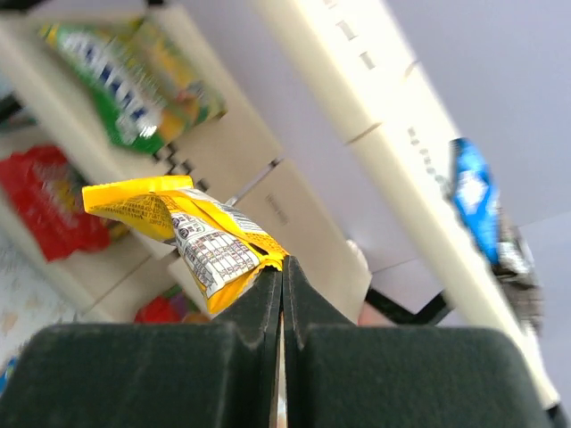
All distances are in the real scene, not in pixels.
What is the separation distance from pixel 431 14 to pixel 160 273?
531 millimetres

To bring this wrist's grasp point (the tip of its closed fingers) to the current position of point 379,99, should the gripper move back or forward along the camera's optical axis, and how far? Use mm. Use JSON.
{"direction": "forward", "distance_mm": 57}

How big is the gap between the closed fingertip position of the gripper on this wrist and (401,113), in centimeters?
16.2

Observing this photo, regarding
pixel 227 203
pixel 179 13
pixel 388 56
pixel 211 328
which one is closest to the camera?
pixel 211 328

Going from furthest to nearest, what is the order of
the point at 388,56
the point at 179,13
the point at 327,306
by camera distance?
the point at 179,13, the point at 388,56, the point at 327,306

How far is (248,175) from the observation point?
0.42 meters

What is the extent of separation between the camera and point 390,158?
7.77 inches

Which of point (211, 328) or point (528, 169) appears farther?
point (528, 169)

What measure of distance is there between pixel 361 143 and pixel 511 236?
0.20 metres

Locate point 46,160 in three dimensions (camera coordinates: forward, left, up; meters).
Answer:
(0.402, 0.277, 0.066)

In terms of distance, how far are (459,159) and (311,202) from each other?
8.47 inches

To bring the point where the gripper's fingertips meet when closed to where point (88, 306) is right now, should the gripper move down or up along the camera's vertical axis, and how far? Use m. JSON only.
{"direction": "down", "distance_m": 0.090}

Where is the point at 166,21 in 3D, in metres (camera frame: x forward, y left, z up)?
(0.402, 0.138, 0.227)

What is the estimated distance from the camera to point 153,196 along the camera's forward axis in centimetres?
14.5

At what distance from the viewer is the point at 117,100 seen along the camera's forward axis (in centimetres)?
29.9

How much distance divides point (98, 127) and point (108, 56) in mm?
66

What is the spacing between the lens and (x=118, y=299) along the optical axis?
45.5 cm

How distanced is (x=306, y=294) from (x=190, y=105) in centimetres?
31.5

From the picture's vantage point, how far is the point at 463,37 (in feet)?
1.61

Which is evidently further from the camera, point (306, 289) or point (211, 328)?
point (306, 289)

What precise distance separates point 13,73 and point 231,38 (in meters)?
0.38

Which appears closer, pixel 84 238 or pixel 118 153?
pixel 118 153

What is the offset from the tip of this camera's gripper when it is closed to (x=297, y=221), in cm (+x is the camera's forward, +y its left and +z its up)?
(31.1, -1.7, 1.4)

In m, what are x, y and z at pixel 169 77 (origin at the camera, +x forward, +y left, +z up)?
(0.354, 0.118, 0.143)

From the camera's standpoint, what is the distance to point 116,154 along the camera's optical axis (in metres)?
0.30

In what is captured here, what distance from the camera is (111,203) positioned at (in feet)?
0.50

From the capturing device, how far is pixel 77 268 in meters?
0.43
